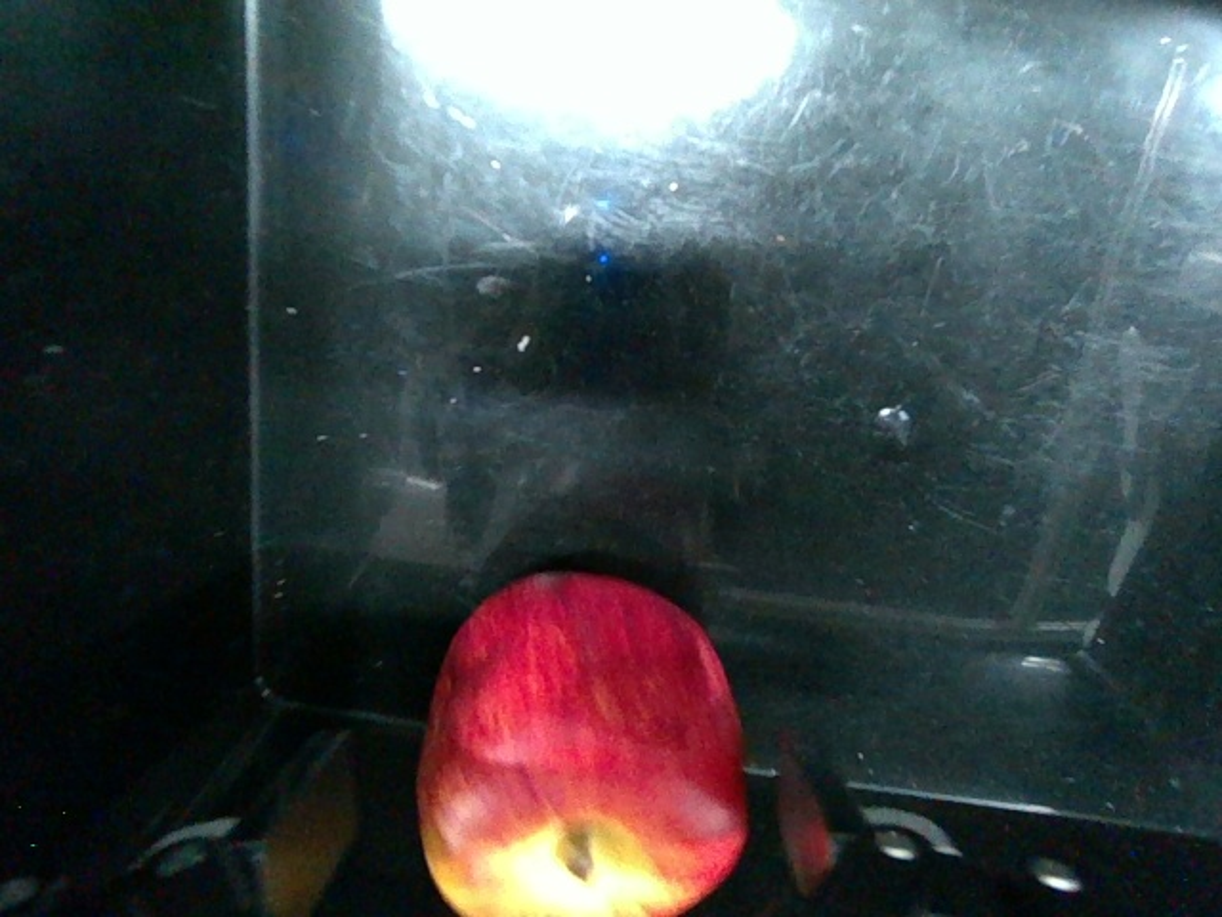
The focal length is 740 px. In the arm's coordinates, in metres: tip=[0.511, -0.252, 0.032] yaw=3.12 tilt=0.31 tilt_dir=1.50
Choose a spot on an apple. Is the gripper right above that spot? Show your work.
Apple: pixel (583, 784)
Spot straight below the gripper: (570, 746)
Offset right in the image ≈ 0.005 m
Offset up in the image ≈ 0.015 m, ignoring height (the point only appears below the landing spot because of the viewpoint)
Image right, in the arm's axes = (cos(yaw), sin(yaw)) = (cos(3.12), sin(3.12)) = (-1.000, 0.022)
Image up, in the arm's axes = (-sin(yaw), cos(yaw)) = (-0.022, -1.000)
Move = offset right * image right + offset up * image up = 0.005 * (-1.000, 0.022) + 0.015 * (-0.022, -1.000) = (-0.005, -0.015) m
Goal = tip + move = (0.511, -0.252) + (-0.005, -0.015) = (0.506, -0.267) m
Length of the move = sqrt((-0.005)^2 + (-0.015)^2) = 0.016 m
Lined up (within 0.02 m)? 0.016 < 0.02, so yes
